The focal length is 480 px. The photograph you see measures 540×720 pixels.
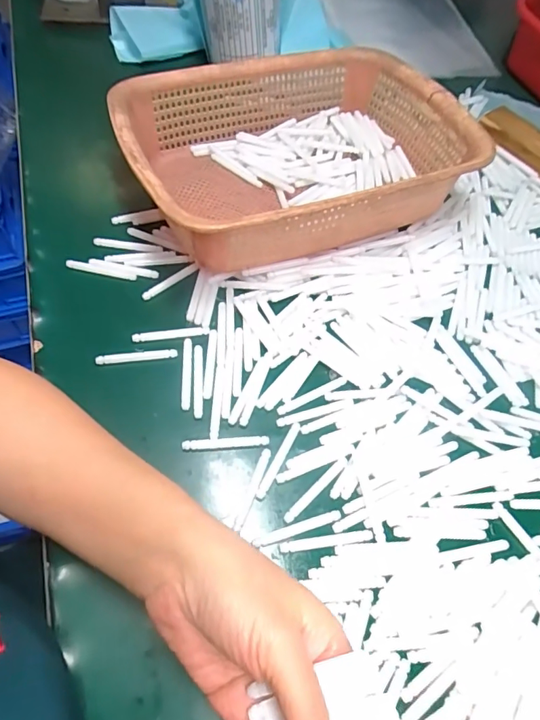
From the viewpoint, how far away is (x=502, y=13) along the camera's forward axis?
2.475ft

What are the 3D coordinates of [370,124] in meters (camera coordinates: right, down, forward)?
(0.104, -0.245, 0.500)

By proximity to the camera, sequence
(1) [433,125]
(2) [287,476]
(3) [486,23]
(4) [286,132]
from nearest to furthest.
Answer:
(2) [287,476] < (1) [433,125] < (4) [286,132] < (3) [486,23]

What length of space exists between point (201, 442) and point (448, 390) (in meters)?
0.185

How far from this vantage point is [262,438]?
12.91 inches

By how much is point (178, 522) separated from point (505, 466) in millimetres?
226

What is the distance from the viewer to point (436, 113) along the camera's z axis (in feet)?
1.439

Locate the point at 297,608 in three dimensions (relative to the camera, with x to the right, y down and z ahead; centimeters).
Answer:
(1.2, 11.0, 21.2)

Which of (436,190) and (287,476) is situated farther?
(436,190)

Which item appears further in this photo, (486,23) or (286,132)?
(486,23)

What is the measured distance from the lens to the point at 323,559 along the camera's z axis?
29.1cm

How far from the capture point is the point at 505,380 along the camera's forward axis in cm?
36.4

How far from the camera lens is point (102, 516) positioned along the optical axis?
238 millimetres

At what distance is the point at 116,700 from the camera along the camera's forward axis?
0.252 metres

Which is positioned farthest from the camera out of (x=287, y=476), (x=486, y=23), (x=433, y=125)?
(x=486, y=23)

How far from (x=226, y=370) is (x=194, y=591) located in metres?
0.171

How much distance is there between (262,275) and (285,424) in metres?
0.131

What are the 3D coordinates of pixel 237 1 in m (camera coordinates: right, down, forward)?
(-0.033, -0.361, 0.484)

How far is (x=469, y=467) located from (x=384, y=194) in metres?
0.203

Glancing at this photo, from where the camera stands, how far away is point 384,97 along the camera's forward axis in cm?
48.3

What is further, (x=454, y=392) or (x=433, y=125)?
(x=433, y=125)

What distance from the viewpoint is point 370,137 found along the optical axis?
0.486m

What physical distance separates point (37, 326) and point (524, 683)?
382 mm
